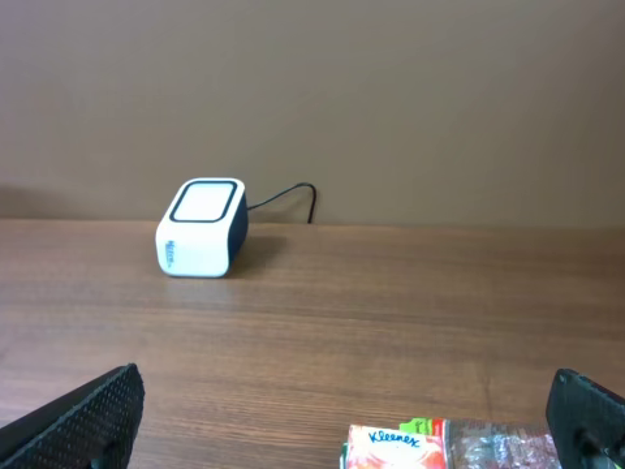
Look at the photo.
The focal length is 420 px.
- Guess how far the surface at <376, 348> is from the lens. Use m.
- 0.38 m
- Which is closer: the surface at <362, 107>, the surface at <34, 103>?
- The surface at <362, 107>
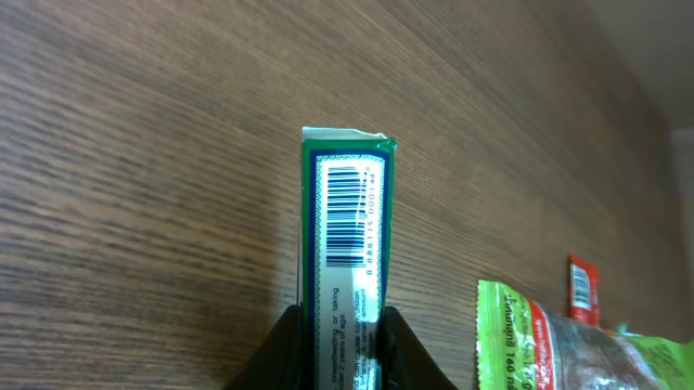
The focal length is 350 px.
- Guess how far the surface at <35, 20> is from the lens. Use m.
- 0.10 m
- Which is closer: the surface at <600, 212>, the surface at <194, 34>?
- The surface at <194, 34>
